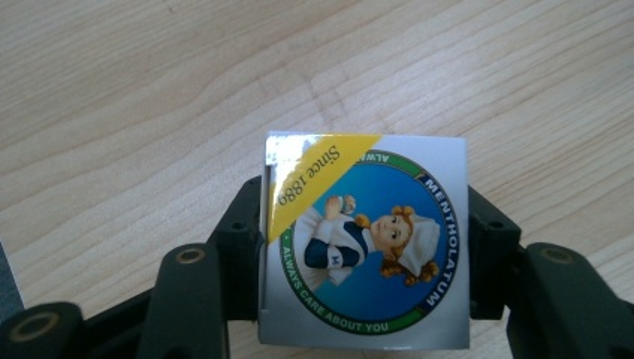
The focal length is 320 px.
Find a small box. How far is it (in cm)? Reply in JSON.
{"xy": [364, 280], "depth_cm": 6.9}
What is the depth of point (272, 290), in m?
0.070
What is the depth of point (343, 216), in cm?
7.1
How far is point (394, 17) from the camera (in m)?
0.140
